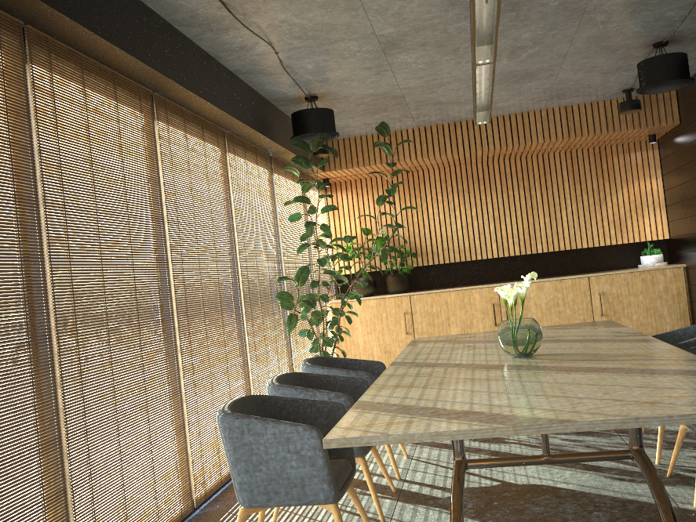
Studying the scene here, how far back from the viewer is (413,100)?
7.88m

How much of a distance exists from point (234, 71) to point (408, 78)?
181cm

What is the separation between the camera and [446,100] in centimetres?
804

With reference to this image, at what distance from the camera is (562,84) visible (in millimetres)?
7852

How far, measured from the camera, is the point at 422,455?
590cm

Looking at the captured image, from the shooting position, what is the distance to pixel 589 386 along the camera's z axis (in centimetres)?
327

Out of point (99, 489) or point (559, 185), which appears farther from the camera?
point (559, 185)

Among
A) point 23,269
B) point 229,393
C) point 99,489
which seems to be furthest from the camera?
point 229,393

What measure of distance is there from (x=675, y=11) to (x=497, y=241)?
4850 millimetres

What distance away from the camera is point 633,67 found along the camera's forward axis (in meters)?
7.43

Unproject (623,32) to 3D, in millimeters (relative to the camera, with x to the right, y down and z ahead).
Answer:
(2475, -2055, 6213)

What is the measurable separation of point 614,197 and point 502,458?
750 centimetres

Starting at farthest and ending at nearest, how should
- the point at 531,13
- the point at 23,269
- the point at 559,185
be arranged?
the point at 559,185
the point at 531,13
the point at 23,269

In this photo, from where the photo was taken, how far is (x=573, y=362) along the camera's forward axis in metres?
4.06

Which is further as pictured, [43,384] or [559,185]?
[559,185]

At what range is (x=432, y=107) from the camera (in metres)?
8.32

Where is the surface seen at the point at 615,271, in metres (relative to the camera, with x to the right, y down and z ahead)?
(3.62, 0.14, 9.36)

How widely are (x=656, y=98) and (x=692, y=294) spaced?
2.59m

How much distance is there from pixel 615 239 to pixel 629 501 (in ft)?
20.7

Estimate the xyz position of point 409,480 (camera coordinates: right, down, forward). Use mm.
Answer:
(466, 1653, 5225)

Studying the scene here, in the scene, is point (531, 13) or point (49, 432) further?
point (531, 13)

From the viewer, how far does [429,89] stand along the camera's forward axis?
7479mm

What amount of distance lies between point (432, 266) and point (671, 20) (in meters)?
5.33
